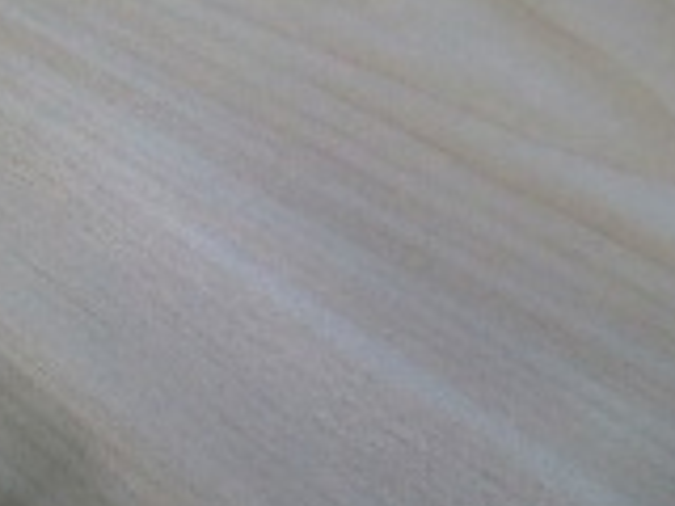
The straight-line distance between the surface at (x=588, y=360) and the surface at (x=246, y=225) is 45 mm.
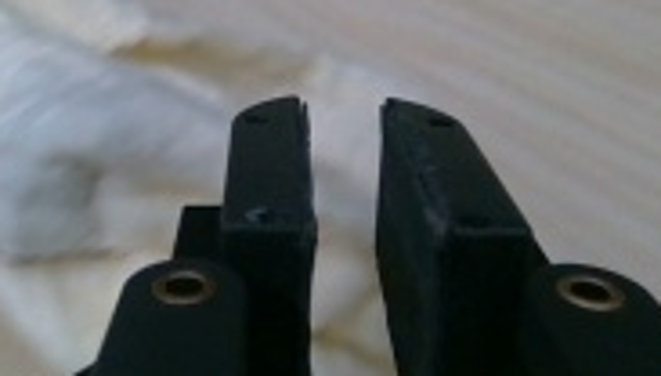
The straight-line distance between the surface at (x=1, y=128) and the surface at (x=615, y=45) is 148 mm.
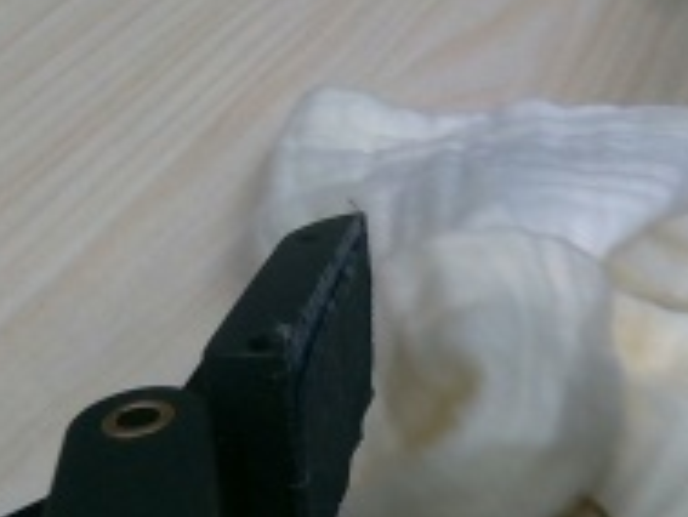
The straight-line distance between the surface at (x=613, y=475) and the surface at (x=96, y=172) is 146 mm.
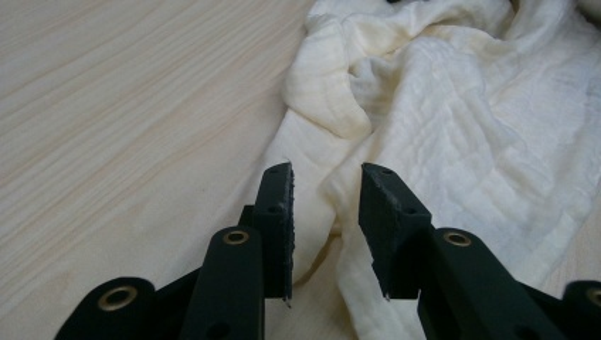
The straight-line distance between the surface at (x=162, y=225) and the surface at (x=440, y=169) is 131 mm.
